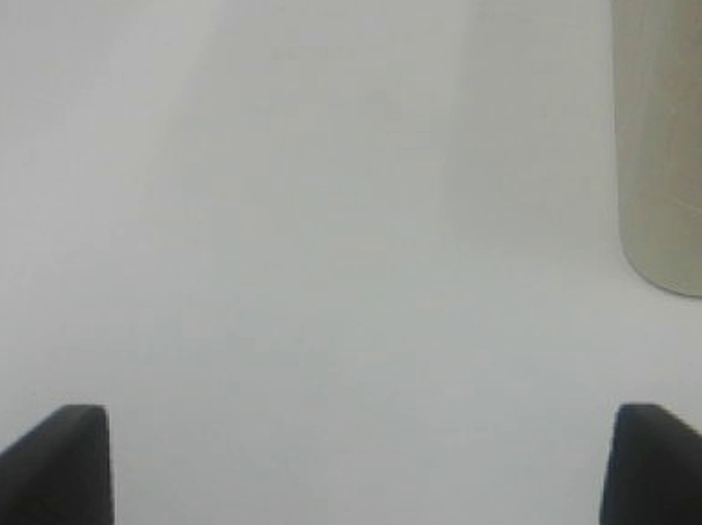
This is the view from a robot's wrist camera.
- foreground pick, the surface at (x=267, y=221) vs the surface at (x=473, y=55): surface at (x=267, y=221)
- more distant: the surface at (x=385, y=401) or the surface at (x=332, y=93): surface at (x=332, y=93)
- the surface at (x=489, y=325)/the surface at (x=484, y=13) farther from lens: surface at (x=484, y=13)
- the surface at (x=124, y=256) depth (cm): 45.0
